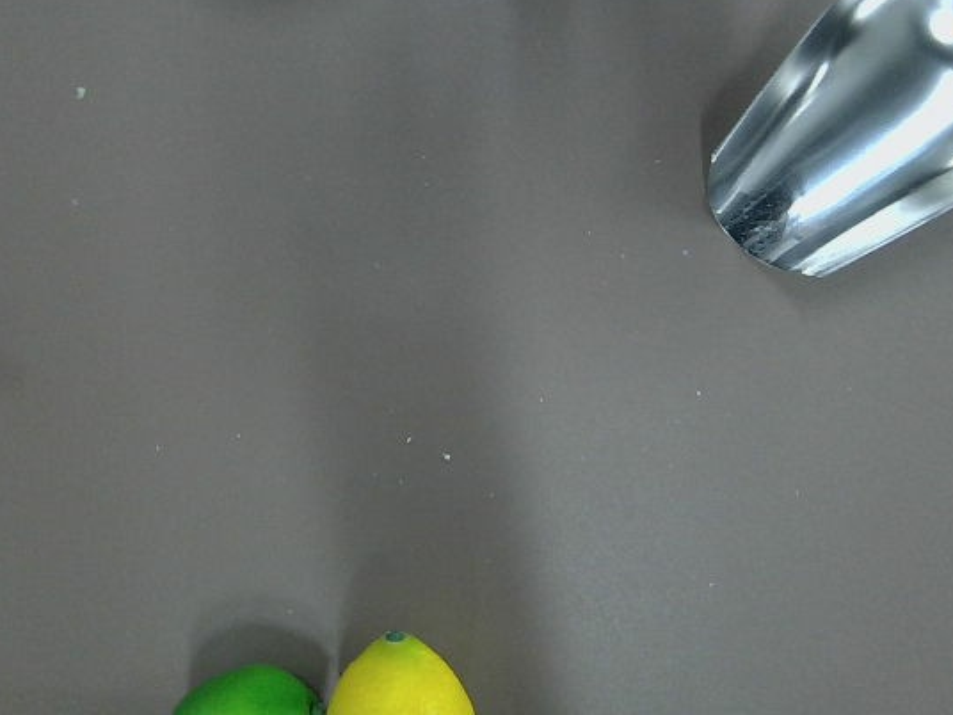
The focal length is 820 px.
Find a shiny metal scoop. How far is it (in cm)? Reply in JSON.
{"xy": [900, 109], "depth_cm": 32.9}
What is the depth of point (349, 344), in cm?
38.4
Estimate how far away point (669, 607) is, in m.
0.373
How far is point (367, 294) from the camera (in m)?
0.383
